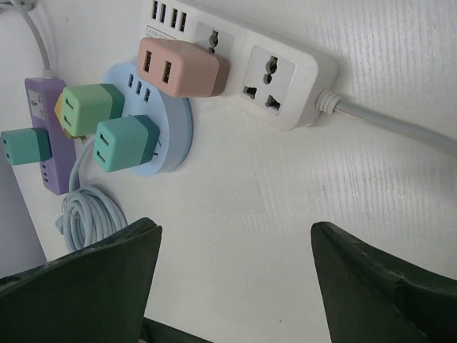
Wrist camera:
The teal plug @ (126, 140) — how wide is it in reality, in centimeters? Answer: 5.4 centimeters
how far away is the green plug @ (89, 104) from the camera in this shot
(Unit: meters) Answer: 0.261 meters
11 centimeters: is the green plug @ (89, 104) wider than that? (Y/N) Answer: N
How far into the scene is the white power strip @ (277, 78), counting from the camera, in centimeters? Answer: 19.0 centimeters
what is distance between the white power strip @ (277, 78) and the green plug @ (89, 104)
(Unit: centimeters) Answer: 16.7 centimeters
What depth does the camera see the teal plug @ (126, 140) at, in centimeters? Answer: 24.6 centimeters
